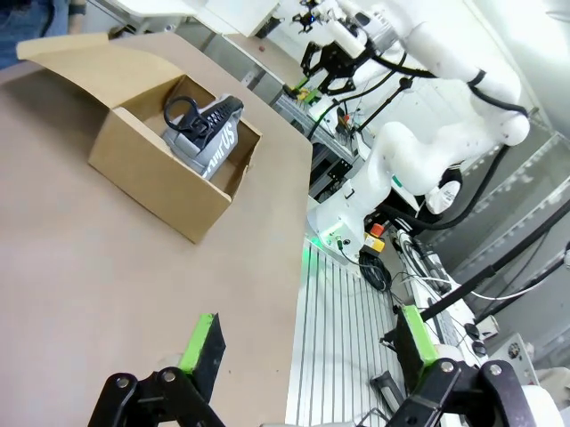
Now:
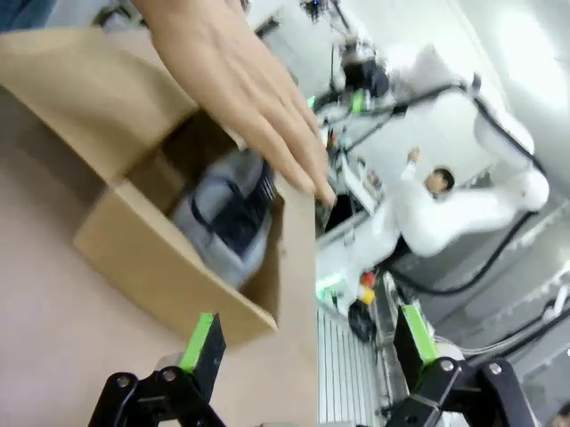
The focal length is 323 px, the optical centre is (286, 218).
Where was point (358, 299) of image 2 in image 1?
[366, 245]
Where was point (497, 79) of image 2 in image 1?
[501, 41]
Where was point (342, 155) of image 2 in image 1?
[355, 131]
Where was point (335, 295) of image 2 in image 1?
[340, 240]
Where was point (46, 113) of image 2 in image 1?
[69, 74]
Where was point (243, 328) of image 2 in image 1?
[208, 211]
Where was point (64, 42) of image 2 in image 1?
[77, 41]
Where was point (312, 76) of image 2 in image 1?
hidden
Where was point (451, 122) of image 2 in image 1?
[463, 90]
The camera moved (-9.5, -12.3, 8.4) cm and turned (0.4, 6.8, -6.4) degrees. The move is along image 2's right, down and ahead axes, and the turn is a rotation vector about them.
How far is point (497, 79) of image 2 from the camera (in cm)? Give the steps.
In image 1: (501, 41)
Lens distortion: too large to triangulate
Estimated depth ≈ 270.0 cm
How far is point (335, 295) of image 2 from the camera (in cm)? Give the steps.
In image 1: (340, 240)
Lens distortion: small
Corrected for the turn = (340, 240) rotated by (-0.4, -6.8, 6.4) degrees = (298, 246)
Disparity in y = 246 - 295 = -49 px
Pixels from centre = 246 - 218 = 28 px
Depth = (focal length × move down - pixels from centre × move ahead) / disparity = (323 × (-12.3) - 28 × 8.4) / (-49) = (-3972.9 - 235.2) / (-49) = -4208.1 / (-49) = 85.9 cm
